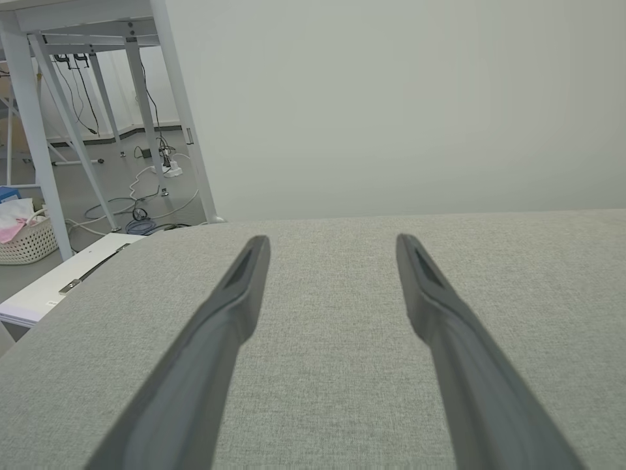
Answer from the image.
the spot at (192, 235) distance from lens = 484 millimeters
the spot at (21, 40) depth = 781 millimeters
the spot at (389, 211) z distance from camera = 717 millimeters
the spot at (188, 365) range from camera = 63 millimeters
the spot at (458, 343) depth from viewpoint = 69 millimeters
depth reading for the spot at (396, 30) = 533 millimeters
estimated depth of the spot at (526, 256) = 342 millimeters
